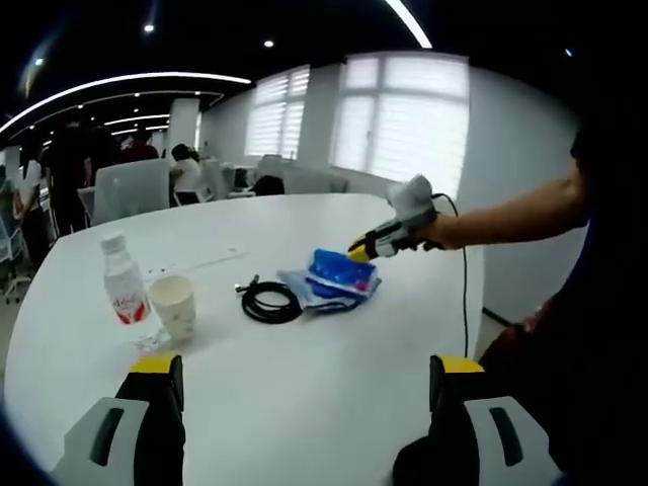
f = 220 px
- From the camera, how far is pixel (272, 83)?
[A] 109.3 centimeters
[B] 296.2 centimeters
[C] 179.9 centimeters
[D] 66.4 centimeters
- B
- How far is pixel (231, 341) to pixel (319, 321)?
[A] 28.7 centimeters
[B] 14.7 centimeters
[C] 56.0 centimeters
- B
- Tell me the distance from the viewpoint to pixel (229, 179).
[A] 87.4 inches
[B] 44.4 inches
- A
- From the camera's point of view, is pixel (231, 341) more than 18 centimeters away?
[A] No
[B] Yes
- B
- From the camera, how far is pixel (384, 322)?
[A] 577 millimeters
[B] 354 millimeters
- B
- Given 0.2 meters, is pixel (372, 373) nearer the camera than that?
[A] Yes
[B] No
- B
